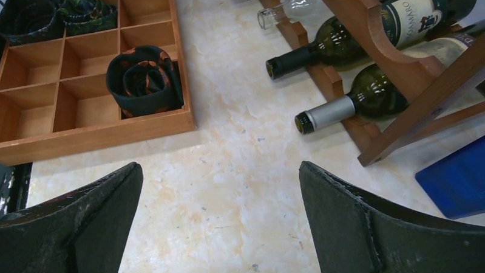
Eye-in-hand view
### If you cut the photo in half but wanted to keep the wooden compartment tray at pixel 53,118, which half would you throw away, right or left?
right

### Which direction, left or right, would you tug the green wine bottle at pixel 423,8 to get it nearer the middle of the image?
left

